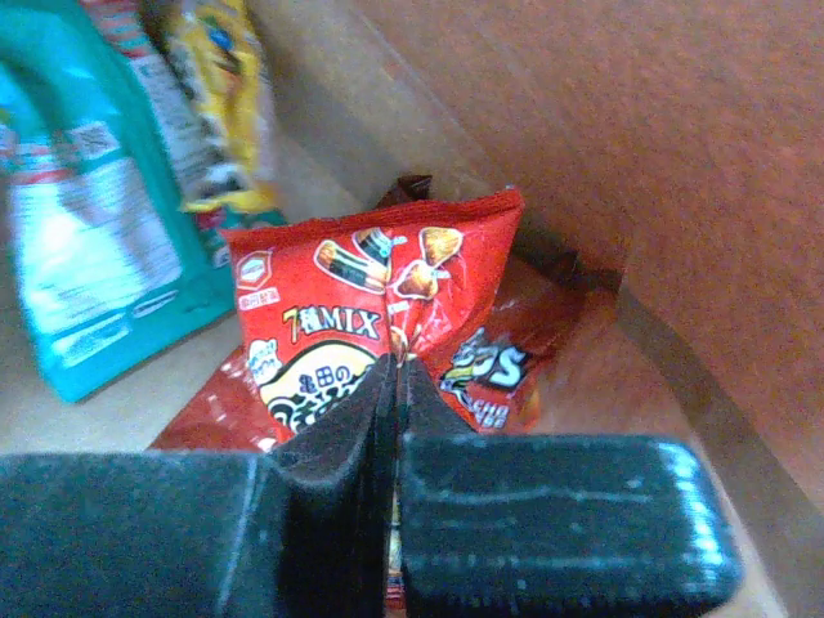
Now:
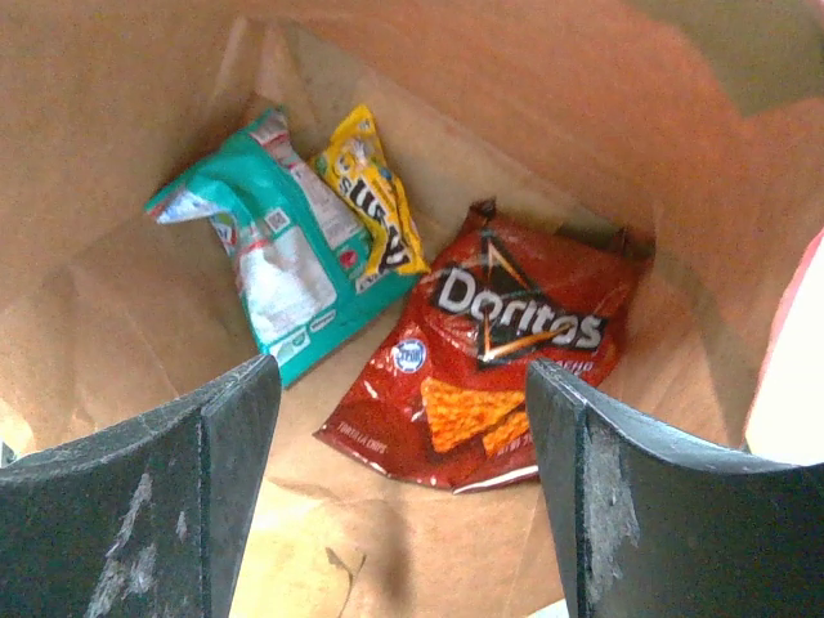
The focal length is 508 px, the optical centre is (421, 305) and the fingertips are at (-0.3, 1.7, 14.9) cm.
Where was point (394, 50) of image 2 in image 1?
out of view
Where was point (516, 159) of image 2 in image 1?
[472, 131]
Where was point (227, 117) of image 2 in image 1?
out of view
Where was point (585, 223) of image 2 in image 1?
[534, 235]
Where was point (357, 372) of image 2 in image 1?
[200, 382]
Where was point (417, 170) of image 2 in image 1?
[334, 109]
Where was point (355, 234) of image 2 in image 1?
[226, 182]
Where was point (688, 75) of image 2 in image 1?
out of view
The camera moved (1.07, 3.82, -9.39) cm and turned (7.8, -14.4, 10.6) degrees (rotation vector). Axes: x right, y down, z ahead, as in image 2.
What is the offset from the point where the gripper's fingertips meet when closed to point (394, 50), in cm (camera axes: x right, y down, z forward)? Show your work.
Same point in image 1: out of view, so can't triangulate
Depth by eye ≈ 30.1 cm
Right of the camera = (x - centre x) * depth / focal length = (394 - 421) * 30.1 / 508 = -1.6 cm
Down from the camera = (y - centre y) * depth / focal length = (50 - 305) * 30.1 / 508 = -15.1 cm
Offset = (right, down, depth) - fingertips = (-1.6, -15.1, 30.1) - (-0.3, 1.7, 14.9) = (-1.3, -16.8, 15.2) cm
Between the fingers? no
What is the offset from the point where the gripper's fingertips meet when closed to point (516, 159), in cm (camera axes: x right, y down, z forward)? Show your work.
Same point in image 1: (472, 131)
Lens distortion: small
With the camera's turn undone = (472, 131) rotated by (-7.8, 14.4, -10.6) degrees = (574, 180)
Parallax in x = 574 - 516 = 58 px
Pixels from centre = 574 - 421 = 153 px
Depth = (focal length * move right - pixels from centre * move ahead) / parallax = (508 * 1.07 - 153 * (-9.39)) / 58 = (543.56 - (-1436.67)) / 58 = 1980.23 / 58 = 34.1 cm
Right of the camera = (x - centre x) * depth / focal length = (516 - 421) * 34.1 / 508 = 6.4 cm
Down from the camera = (y - centre y) * depth / focal length = (159 - 305) * 34.1 / 508 = -9.8 cm
Offset = (right, down, depth) - fingertips = (6.4, -9.8, 34.1) - (-0.3, 1.7, 14.9) = (6.7, -11.5, 19.2) cm
Between the fingers? no
